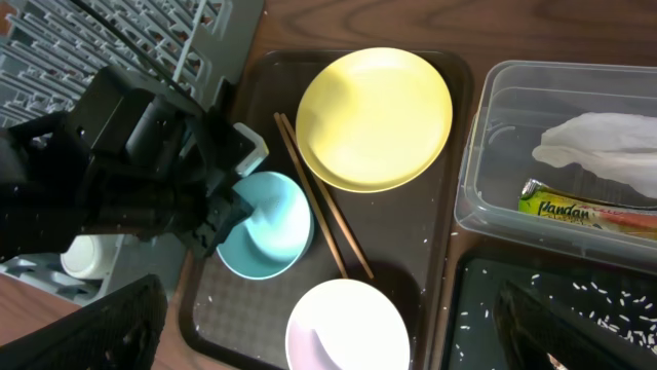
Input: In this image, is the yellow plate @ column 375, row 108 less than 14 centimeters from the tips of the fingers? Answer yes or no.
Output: No.
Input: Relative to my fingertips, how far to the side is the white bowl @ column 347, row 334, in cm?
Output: It's 2.2 centimeters right.
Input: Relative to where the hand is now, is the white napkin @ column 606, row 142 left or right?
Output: My answer: right.
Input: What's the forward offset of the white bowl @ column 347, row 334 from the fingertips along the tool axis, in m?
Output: Roughly 0.178 meters ahead of the tips.
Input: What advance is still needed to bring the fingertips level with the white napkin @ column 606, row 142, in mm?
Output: 219 millimeters ahead.
